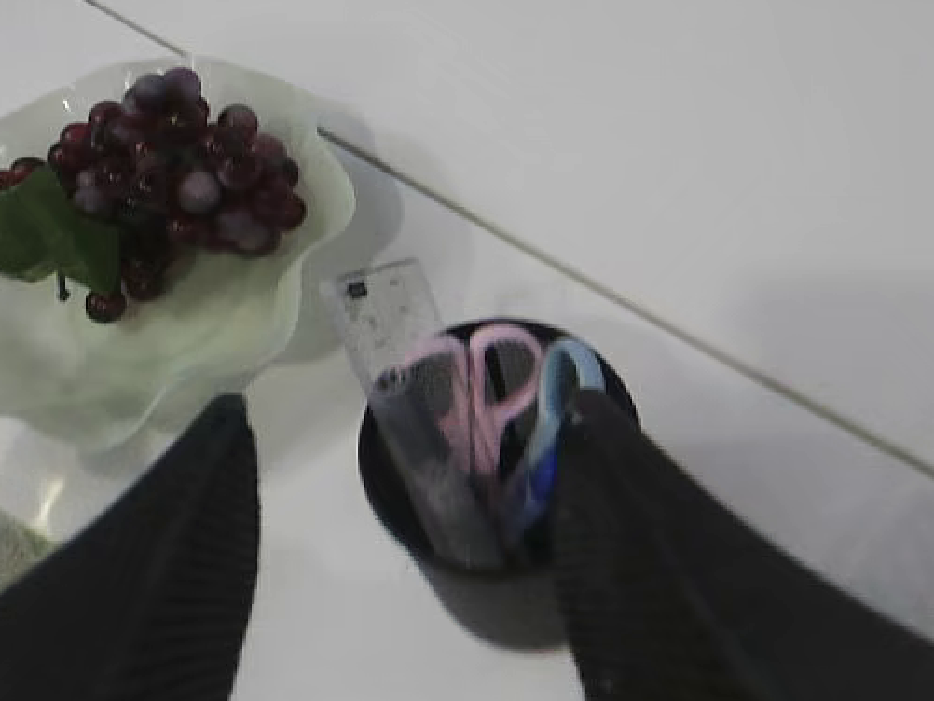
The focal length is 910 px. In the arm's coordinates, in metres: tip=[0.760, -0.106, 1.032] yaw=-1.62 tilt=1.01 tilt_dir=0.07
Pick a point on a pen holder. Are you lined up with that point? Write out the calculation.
Pen holder: at (506, 604)
Going straight down, the gripper lands at: (515, 663)
Offset right in the image ~ 0.002 m
Offset up in the image ~ 0.006 m
Image right, in the arm's axes = (cos(yaw), sin(yaw)) = (cos(-1.62), sin(-1.62)) = (-0.049, -0.999)
Image up, in the arm's axes = (-sin(yaw), cos(yaw)) = (0.999, -0.049)
Move = offset right * image right + offset up * image up = 0.002 * (-0.049, -0.999) + 0.006 * (0.999, -0.049) = (0.006, -0.002) m
New position = tip + move = (0.760, -0.106) + (0.006, -0.002) = (0.766, -0.108) m
Distance to move = sqrt(0.006**2 + (-0.002)**2) = 0.006 m
Lined up (within 0.02 m)? 0.006 < 0.02, so yes
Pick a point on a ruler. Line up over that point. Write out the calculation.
Ruler: at (381, 308)
Going straight down, the gripper lands at: (515, 663)
Offset right in the image ~ -0.024 m
Offset up in the image ~ 0.075 m
Image right, in the arm's axes = (cos(yaw), sin(yaw)) = (cos(-1.62), sin(-1.62)) = (-0.049, -0.999)
Image up, in the arm's axes = (-sin(yaw), cos(yaw)) = (0.999, -0.049)
Move = offset right * image right + offset up * image up = -0.024 * (-0.049, -0.999) + 0.075 * (0.999, -0.049) = (0.076, 0.020) m
New position = tip + move = (0.760, -0.106) + (0.076, 0.020) = (0.836, -0.086) m
Distance to move = sqrt(0.076**2 + 0.020**2) = 0.079 m
Lined up already (within 0.02 m)? 0.079 >= 0.02, so no
